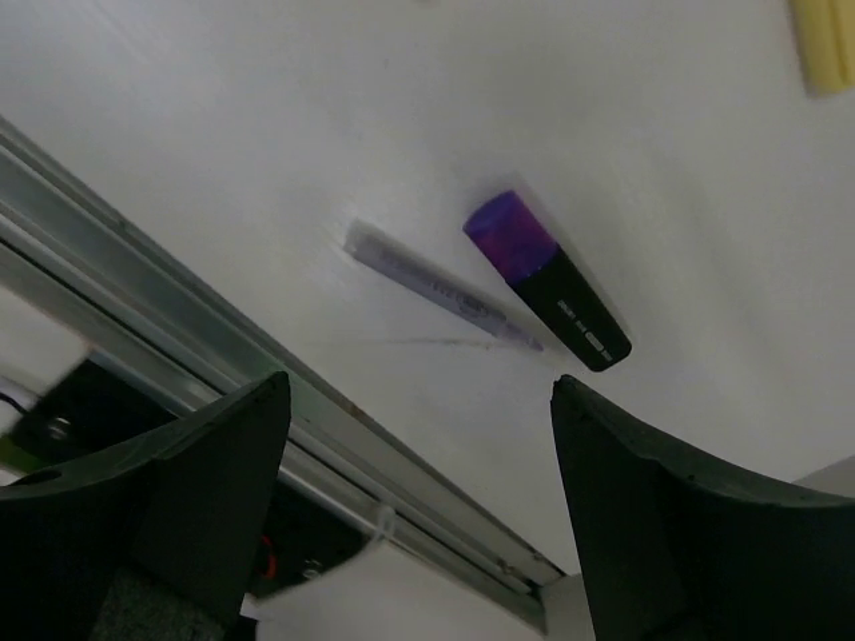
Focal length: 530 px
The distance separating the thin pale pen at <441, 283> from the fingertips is 9 cm.
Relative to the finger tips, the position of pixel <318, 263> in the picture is higher.
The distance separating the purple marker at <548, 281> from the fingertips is 10 cm.
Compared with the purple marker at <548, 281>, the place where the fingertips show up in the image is lower.
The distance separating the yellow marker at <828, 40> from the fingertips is 18 cm.
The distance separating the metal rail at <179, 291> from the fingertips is 15 cm.
